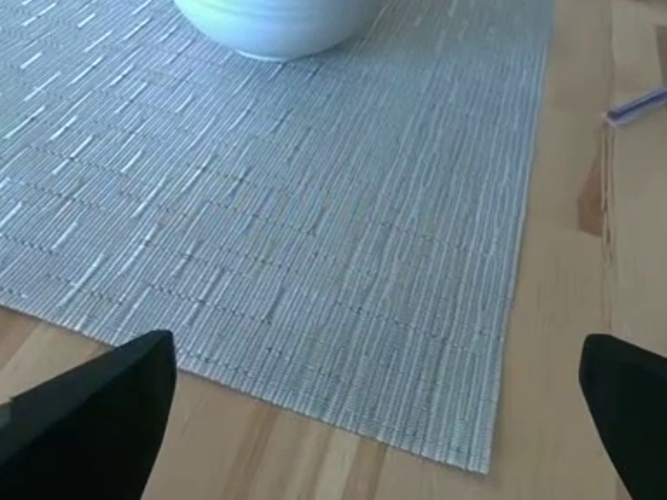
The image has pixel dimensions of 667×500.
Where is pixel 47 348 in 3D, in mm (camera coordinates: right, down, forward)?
(-113, 39, 221)

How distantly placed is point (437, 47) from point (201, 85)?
0.177 m

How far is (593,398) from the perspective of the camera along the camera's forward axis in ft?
0.335

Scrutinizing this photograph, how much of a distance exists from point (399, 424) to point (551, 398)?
0.067 meters

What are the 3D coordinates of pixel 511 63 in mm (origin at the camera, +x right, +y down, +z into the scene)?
(130, -136, 411)

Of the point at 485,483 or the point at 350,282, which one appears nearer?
the point at 485,483

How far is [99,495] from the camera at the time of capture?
0.256ft

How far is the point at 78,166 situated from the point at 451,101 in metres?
0.229

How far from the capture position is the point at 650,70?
429mm

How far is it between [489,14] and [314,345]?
1.155 ft

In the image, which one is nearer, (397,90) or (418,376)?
(418,376)

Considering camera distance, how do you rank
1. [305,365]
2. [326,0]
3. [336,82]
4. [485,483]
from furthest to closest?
1. [336,82]
2. [326,0]
3. [305,365]
4. [485,483]

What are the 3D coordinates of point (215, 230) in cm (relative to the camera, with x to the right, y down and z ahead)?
(-5.6, -0.9, 27.0)

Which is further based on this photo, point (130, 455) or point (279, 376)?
point (279, 376)

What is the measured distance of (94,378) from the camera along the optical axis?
8.2 centimetres

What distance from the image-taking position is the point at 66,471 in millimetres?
70

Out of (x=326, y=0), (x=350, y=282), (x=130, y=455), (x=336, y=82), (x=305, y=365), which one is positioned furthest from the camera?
(x=336, y=82)

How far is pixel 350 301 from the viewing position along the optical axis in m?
0.250

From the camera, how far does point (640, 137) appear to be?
365 mm

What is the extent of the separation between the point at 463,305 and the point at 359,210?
0.074 m

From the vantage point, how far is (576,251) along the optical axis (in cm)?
28.8

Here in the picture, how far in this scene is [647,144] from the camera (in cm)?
36.1

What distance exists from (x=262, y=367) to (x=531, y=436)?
0.358 ft
